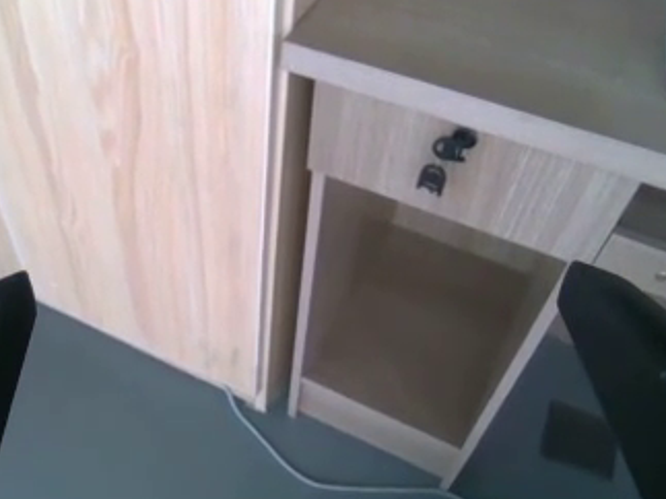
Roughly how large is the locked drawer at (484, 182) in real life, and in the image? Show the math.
Real size ≈ 28.6 cm
Endpoints: (313, 126), (613, 224)
Size in pixels = √((613 - 313)² + (224 - 126)²) = 316 px
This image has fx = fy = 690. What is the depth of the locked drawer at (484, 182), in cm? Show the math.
Depth = focal length × real size / size in pixels = 690 × 28.6 / 316 = 62.4 cm
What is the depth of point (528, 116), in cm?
55.6
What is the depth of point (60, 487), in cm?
107.1
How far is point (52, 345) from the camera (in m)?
1.227
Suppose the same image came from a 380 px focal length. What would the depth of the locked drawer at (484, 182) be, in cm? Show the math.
Depth = focal length × real size / size in pixels = 380 × 28.6 / 316 = 34.4 cm
